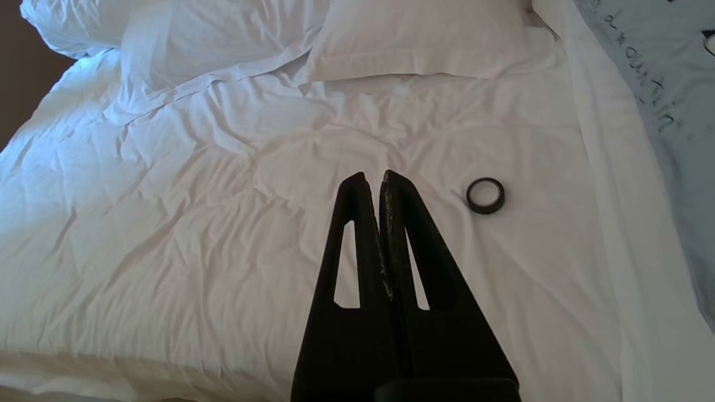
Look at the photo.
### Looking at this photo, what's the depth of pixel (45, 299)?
roughly 804 millimeters

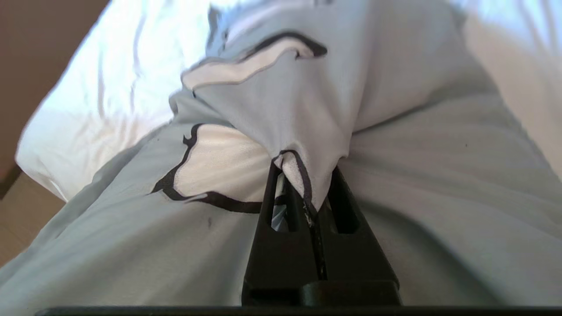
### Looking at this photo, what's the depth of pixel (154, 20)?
roughly 579 millimeters

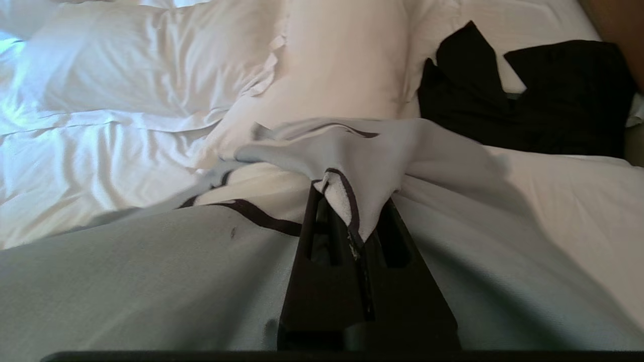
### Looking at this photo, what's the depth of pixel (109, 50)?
roughly 777 millimeters

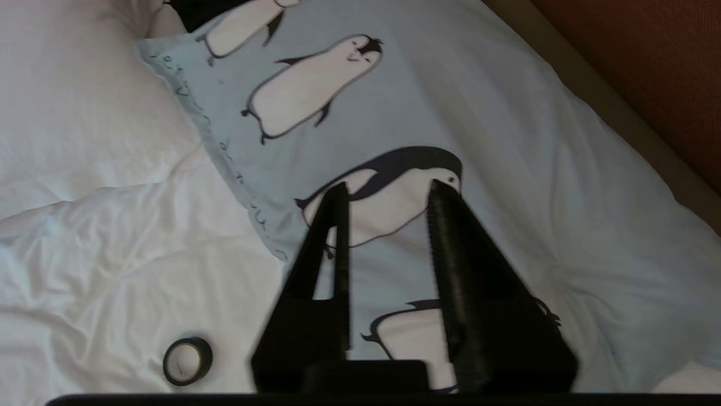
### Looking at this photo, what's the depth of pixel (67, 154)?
roughly 504 millimeters

